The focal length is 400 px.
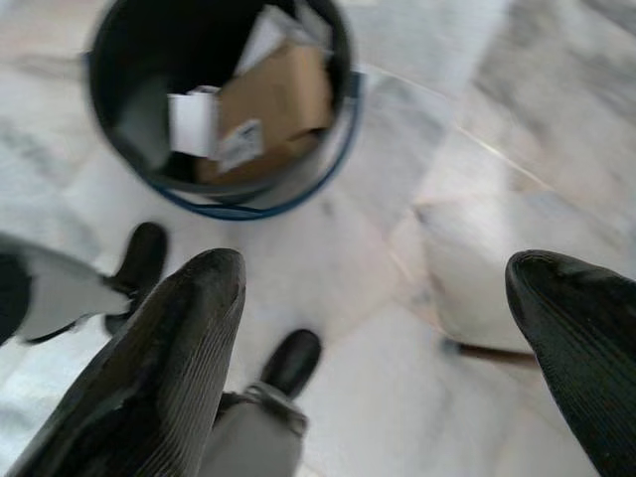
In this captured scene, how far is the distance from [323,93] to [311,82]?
19 mm

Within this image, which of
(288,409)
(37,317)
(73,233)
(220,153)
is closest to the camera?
(288,409)

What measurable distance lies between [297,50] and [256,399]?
39.3cm

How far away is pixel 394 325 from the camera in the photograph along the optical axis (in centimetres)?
65.8

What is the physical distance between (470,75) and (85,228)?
739 millimetres

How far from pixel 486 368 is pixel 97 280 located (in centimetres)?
58.5

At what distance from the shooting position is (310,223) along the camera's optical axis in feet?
2.234

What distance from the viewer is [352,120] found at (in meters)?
0.494

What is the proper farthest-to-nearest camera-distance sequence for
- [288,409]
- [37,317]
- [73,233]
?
[73,233], [37,317], [288,409]

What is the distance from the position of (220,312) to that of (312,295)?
0.590 metres

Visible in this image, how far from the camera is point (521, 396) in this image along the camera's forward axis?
631mm

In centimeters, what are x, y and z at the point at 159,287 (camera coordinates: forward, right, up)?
(7.4, -2.9, -1.0)

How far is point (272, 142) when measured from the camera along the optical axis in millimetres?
512

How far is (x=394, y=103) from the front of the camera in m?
0.720

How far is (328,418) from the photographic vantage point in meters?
0.637

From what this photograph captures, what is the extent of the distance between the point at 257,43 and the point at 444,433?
25.39 inches

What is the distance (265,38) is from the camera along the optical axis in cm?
52.3

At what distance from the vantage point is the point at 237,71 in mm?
577

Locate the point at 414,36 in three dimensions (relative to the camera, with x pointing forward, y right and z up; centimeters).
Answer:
(74.3, 18.2, 37.2)

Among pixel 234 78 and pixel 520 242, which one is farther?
pixel 520 242

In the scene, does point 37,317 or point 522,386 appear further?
point 522,386

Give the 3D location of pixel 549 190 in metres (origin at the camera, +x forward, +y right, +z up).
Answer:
(0.708, 0.412, 0.080)
